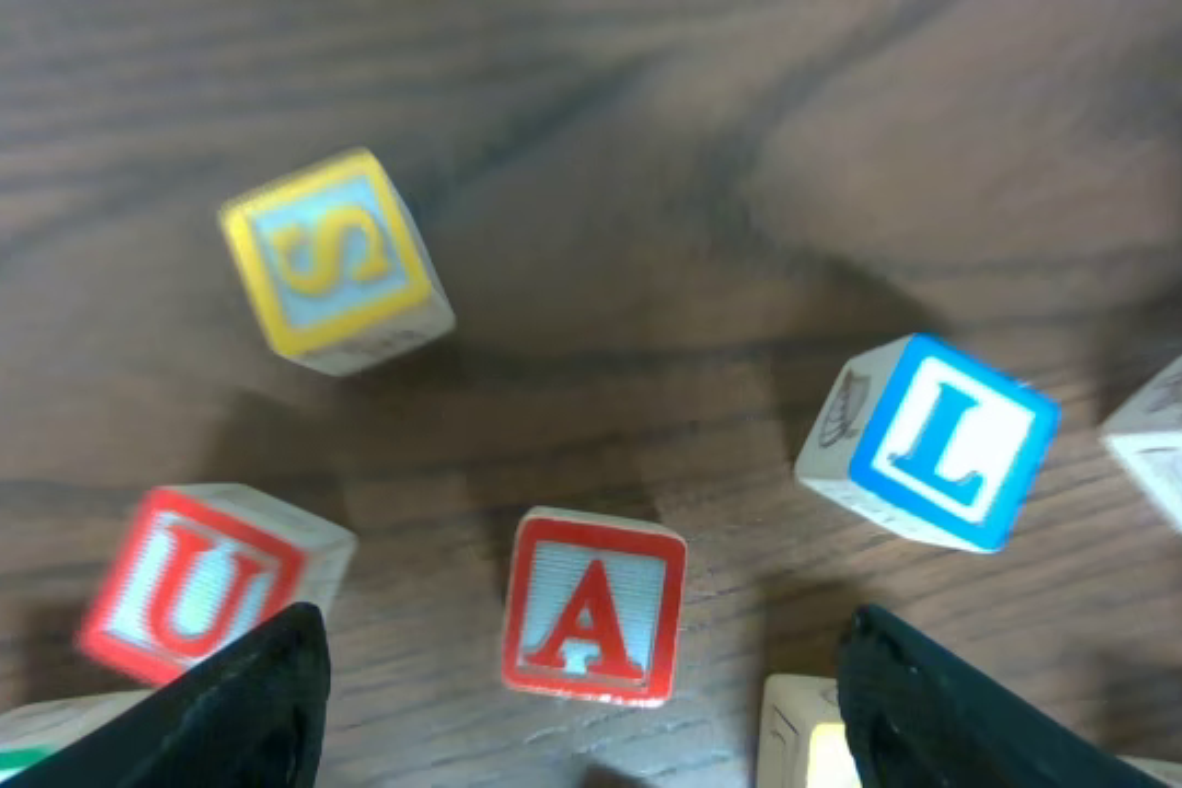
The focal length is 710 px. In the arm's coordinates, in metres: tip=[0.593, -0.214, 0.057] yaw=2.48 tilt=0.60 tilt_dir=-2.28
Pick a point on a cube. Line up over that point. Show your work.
Cube: pixel (598, 565)
Spot straight below the gripper: (565, 616)
Gap right in the picture ≈ 0.005 m
Gap up in the picture ≈ 0.008 m
Picture right, in the arm's axes = (cos(yaw), sin(yaw)) = (cos(2.48), sin(2.48)) = (-0.789, 0.614)
Picture up, in the arm's axes = (-sin(yaw), cos(yaw)) = (-0.614, -0.789)
Move = gap right × picture right + gap up × picture up = 0.005 × (-0.789, 0.614) + 0.008 × (-0.614, -0.789) = (-0.009, -0.003) m
Goal = tip + move = (0.593, -0.214) + (-0.009, -0.003) = (0.584, -0.217) m
Distance to move = √((-0.009)² + (-0.003)²) = 0.009 m
Lined up already (within 0.02 m)? 0.009 < 0.02, so yes
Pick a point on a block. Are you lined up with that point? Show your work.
Block: pixel (933, 430)
Spot straight below the gripper: (565, 616)
Gap right in the picture ≈ 0.065 m
Gap up in the picture ≈ 0.033 m
Picture right, in the arm's axes = (cos(yaw), sin(yaw)) = (cos(2.48), sin(2.48)) = (-0.789, 0.614)
Picture up, in the arm's axes = (-sin(yaw), cos(yaw)) = (-0.614, -0.789)
Move = gap right × picture right + gap up × picture up = 0.065 × (-0.789, 0.614) + 0.033 × (-0.614, -0.789) = (-0.072, 0.014) m
Goal = tip + move = (0.593, -0.214) + (-0.072, 0.014) = (0.521, -0.200) m
Distance to move = √((-0.072)² + 0.014²) = 0.073 m
Lined up (within 0.02 m)? 0.073 ≥ 0.02, so no
